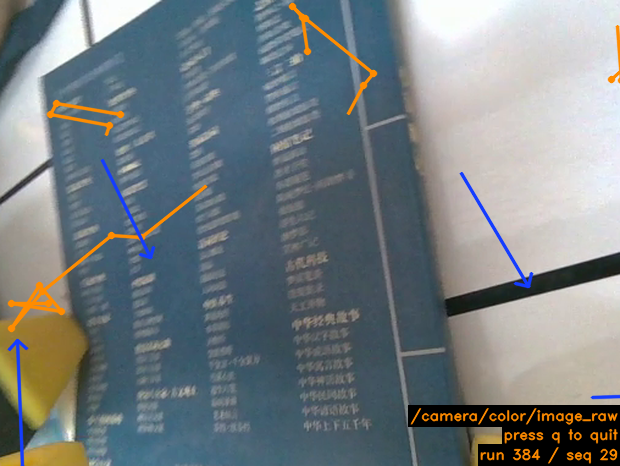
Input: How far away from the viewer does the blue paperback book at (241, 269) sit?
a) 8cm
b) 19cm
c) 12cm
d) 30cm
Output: c) 12cm
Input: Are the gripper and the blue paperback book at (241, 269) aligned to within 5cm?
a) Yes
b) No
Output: a) Yes
